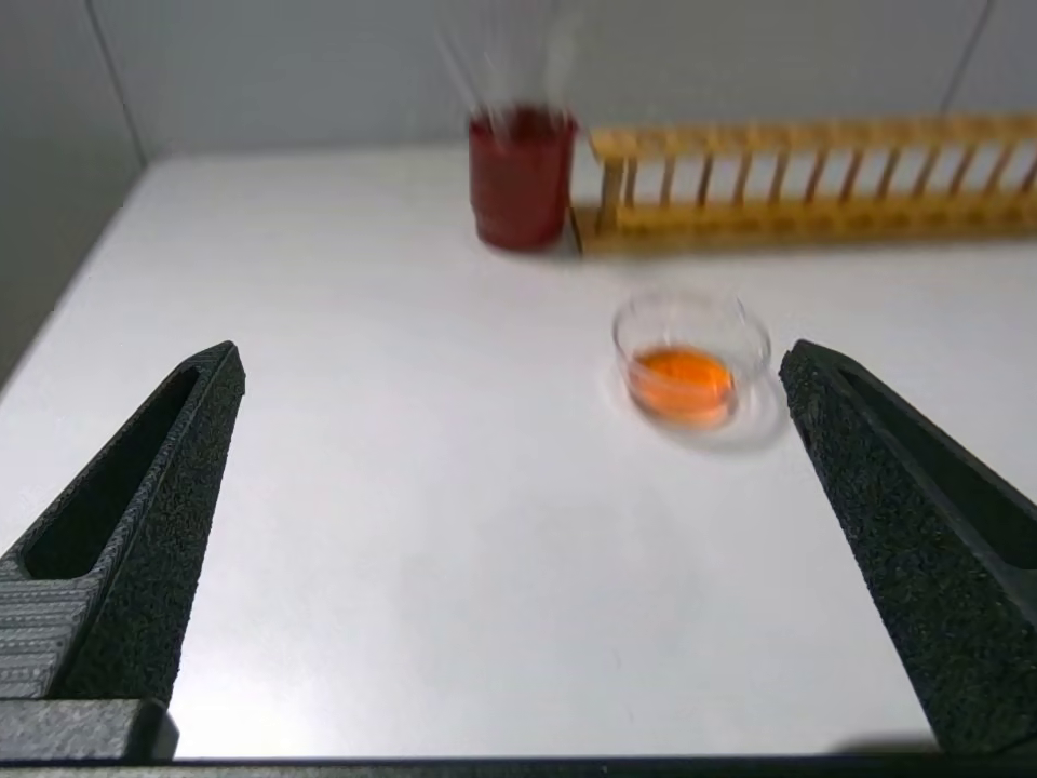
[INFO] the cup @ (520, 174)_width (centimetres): 7
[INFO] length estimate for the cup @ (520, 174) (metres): 0.11
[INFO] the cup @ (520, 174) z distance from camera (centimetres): 50
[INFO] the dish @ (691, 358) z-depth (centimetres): 44
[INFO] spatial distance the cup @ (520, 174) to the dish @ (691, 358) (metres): 0.18
